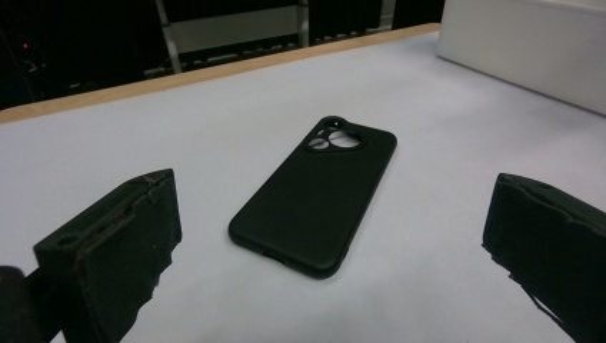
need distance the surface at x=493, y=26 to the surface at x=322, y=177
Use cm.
31 cm
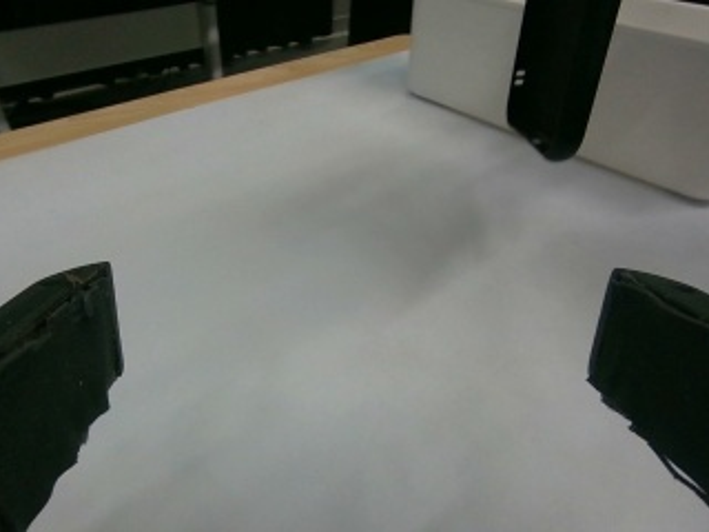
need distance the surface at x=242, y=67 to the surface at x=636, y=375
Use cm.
242 cm
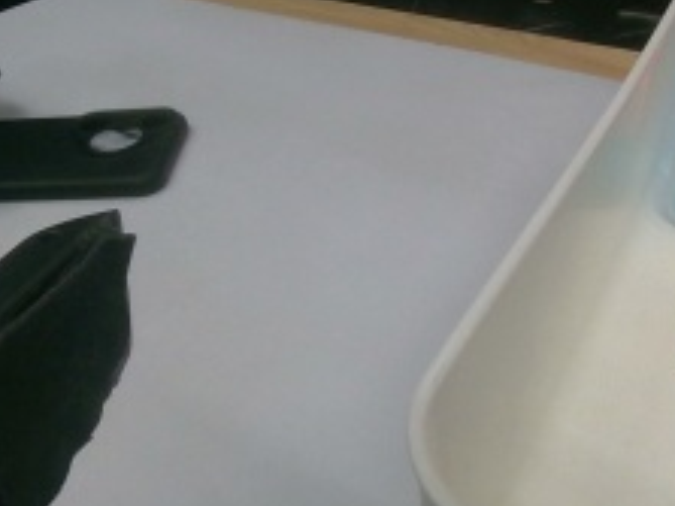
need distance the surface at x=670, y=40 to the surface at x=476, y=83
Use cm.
18 cm
